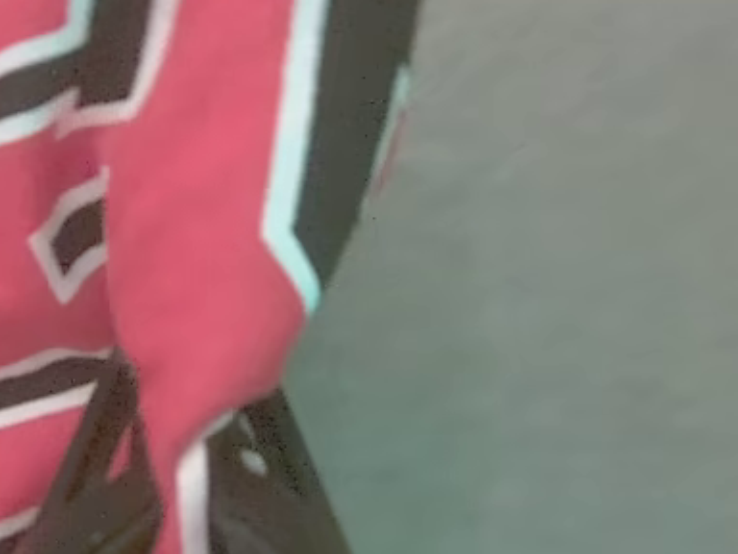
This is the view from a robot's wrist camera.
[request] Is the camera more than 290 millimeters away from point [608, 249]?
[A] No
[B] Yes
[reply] A
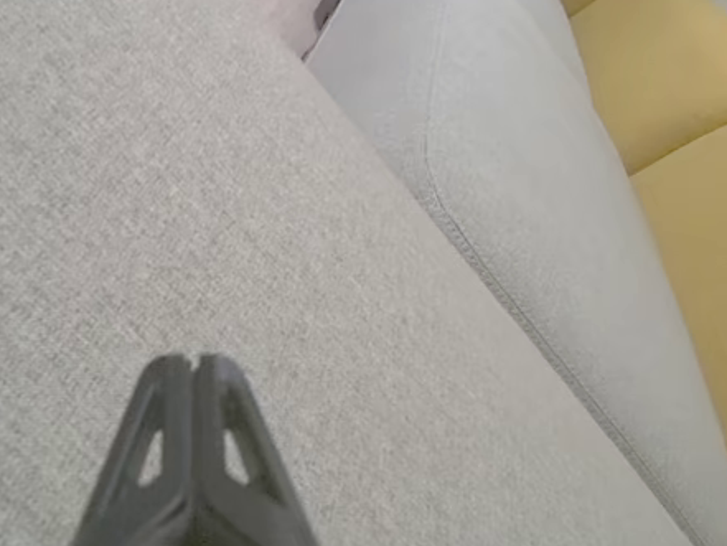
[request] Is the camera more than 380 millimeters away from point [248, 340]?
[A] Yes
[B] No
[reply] B
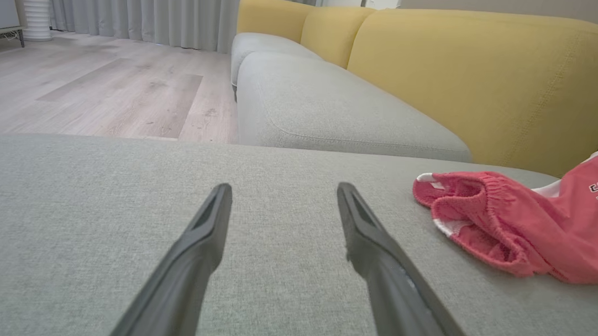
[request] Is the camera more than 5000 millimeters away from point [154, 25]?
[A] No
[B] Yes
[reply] A
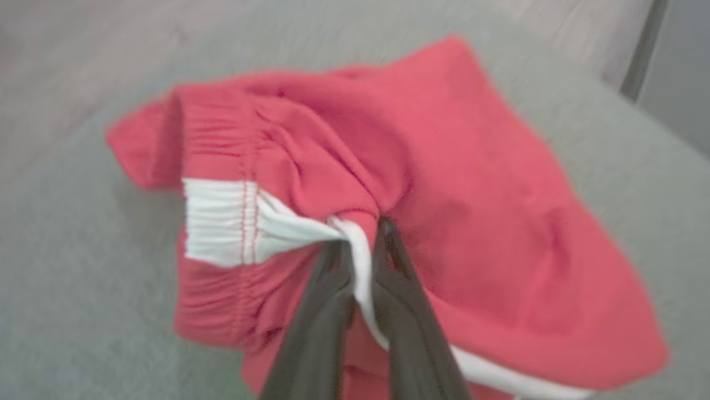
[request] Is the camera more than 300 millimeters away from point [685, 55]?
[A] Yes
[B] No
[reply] A
